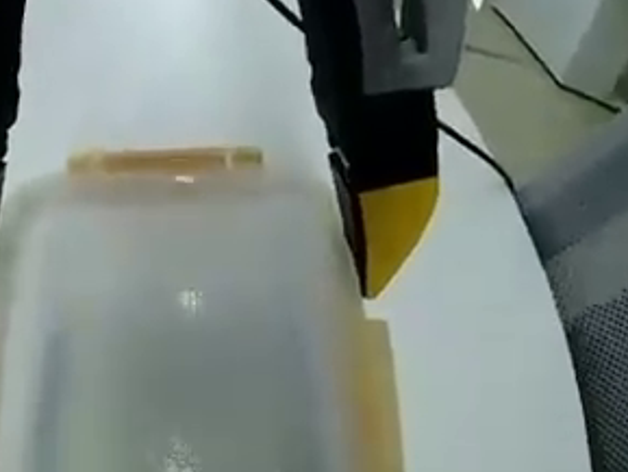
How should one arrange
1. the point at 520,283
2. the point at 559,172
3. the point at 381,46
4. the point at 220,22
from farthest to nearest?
the point at 220,22
the point at 559,172
the point at 520,283
the point at 381,46

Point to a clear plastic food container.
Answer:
[172,470]

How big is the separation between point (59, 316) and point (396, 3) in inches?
5.56

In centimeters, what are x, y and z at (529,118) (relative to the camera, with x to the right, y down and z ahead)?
(98.1, -56.0, 186.1)

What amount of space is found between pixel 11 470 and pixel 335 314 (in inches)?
4.88

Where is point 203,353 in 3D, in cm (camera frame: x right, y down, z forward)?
(-3.6, 3.8, 14.5)

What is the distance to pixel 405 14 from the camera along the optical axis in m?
0.089

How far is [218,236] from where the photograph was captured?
17.2 centimetres

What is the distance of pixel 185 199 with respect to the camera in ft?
0.582

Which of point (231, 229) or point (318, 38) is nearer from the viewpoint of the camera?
point (318, 38)

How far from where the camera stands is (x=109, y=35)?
298 mm

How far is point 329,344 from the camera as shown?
0.157 metres

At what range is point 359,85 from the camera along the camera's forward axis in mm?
98

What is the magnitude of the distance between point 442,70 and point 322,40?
0.088 ft

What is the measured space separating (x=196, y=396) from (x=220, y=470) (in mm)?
25

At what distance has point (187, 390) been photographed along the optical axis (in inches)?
5.38

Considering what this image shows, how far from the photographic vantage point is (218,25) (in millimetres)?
322

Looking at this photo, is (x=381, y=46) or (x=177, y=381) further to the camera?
(x=177, y=381)
